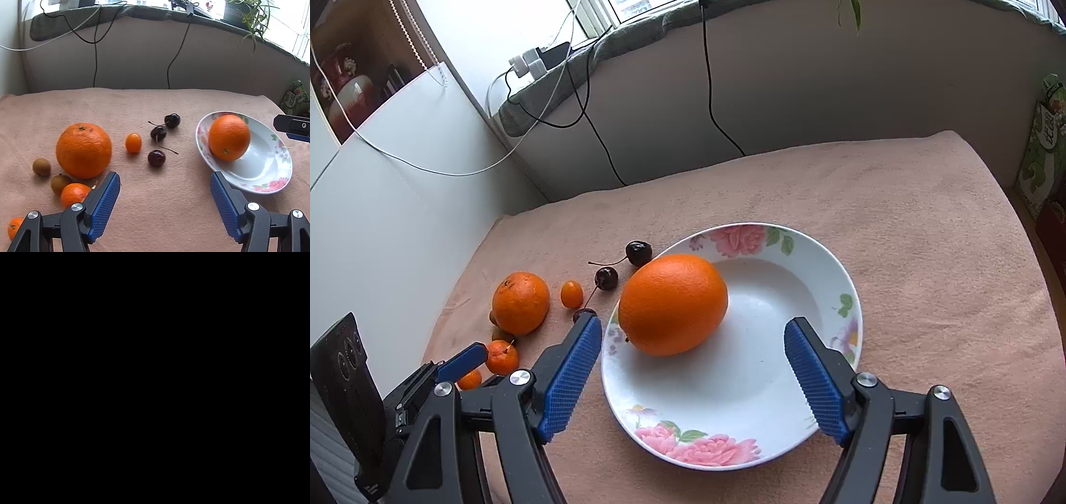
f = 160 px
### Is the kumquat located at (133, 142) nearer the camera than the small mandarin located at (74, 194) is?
No

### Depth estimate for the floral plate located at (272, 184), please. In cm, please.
17.9

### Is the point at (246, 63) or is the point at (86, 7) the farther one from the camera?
point at (246, 63)

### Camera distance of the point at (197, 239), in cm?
14.3

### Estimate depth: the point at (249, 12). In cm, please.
37.6

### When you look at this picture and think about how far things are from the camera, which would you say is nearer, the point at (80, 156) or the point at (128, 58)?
point at (80, 156)

